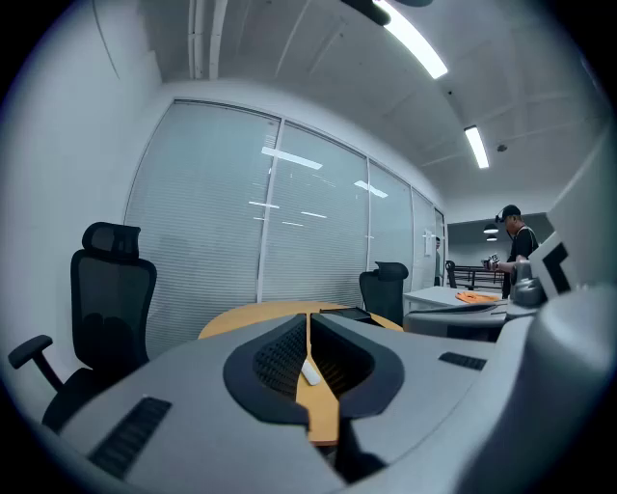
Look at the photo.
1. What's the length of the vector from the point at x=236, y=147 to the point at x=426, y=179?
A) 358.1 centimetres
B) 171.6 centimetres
A
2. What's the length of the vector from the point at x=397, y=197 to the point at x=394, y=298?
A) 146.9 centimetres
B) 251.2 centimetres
A
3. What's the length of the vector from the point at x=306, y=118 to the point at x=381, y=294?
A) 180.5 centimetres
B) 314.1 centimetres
A
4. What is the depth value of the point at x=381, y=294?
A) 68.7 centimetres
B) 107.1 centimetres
B
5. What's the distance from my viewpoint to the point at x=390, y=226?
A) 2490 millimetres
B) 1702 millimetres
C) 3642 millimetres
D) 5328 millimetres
B
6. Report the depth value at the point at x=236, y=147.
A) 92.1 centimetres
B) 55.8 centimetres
A
